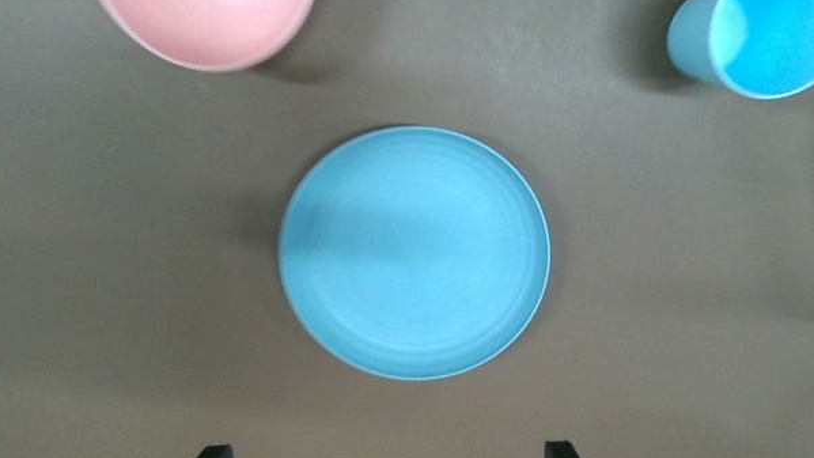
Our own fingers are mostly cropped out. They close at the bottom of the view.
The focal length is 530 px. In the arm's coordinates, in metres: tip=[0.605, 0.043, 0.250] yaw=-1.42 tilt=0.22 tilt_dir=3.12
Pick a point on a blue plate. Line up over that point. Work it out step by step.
Blue plate: at (413, 253)
Where the gripper would land: (420, 227)
Error right in the picture ≈ -0.005 m
Error up in the picture ≈ -0.021 m
Picture right, in the arm's axes = (cos(yaw), sin(yaw)) = (cos(-1.42), sin(-1.42)) = (0.150, -0.989)
Picture up, in the arm's axes = (-sin(yaw), cos(yaw)) = (0.989, 0.150)
Move = error right · picture right + error up · picture up = -0.005 · (0.150, -0.989) + (-0.021) · (0.989, 0.150) = (-0.022, 0.002) m
New position = tip + move = (0.605, 0.043) + (-0.022, 0.002) = (0.583, 0.045) m
Distance to move = √((-0.022)² + 0.002²) = 0.022 m
Lined up to begin with (within 0.02 m)? 0.022 ≥ 0.02, so no
